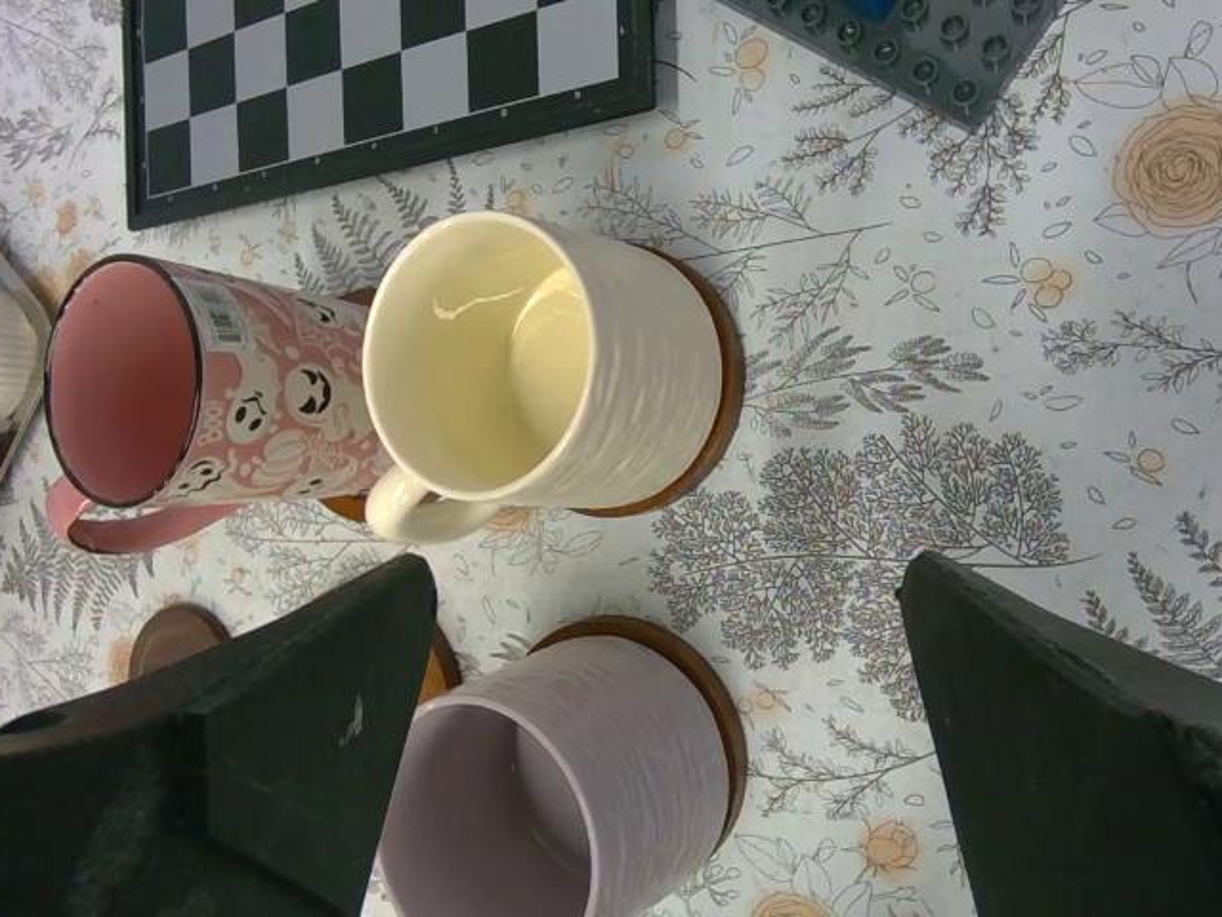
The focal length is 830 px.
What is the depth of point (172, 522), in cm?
34.2
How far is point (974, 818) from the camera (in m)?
0.114
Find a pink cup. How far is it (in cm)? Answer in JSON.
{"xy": [207, 402], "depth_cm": 26.3}
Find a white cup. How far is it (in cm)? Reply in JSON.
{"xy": [543, 344], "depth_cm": 32.8}
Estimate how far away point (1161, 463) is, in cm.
26.0
